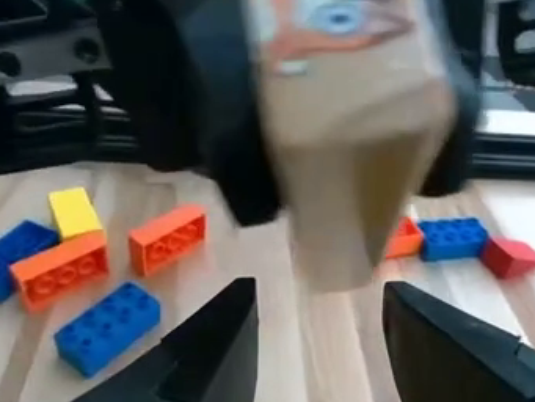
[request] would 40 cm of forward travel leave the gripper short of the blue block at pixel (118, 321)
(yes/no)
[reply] No
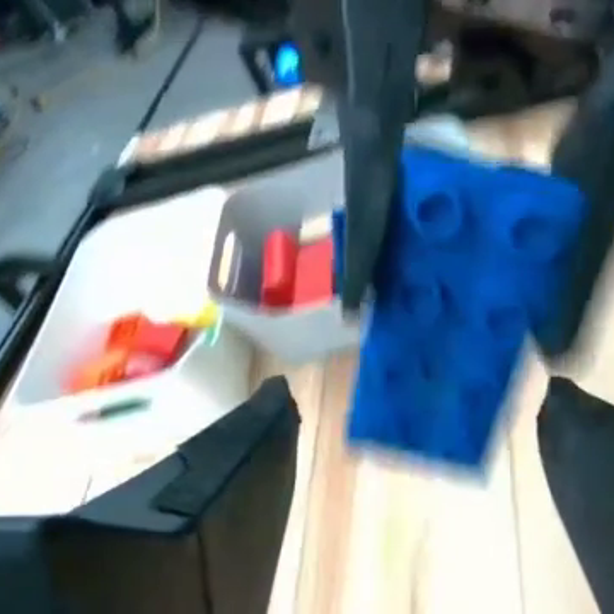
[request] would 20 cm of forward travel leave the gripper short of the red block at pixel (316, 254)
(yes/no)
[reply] Yes
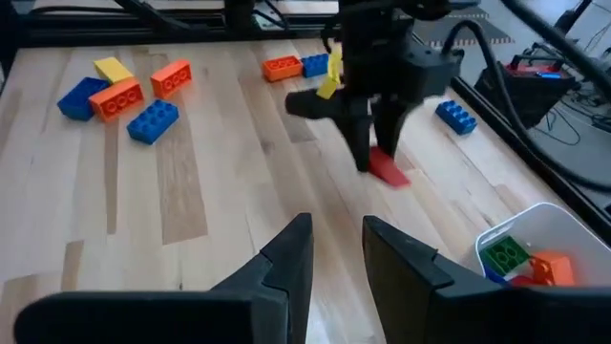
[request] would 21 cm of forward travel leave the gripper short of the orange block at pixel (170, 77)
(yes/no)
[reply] Yes
